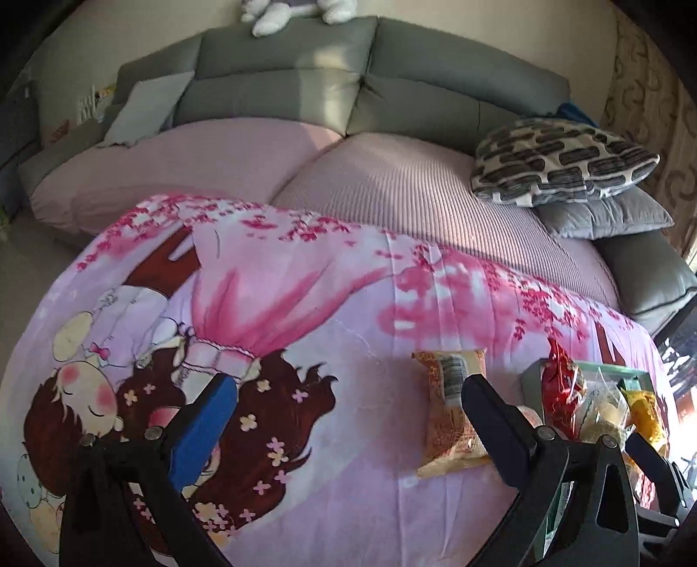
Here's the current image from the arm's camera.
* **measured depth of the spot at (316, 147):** 62.4 centimeters.
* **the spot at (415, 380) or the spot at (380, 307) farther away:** The spot at (380, 307).
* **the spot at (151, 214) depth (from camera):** 29.9 centimeters.
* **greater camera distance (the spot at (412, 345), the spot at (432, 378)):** The spot at (412, 345).
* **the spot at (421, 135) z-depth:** 69.4 centimeters.
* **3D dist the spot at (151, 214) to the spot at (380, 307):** 34.6 centimeters.
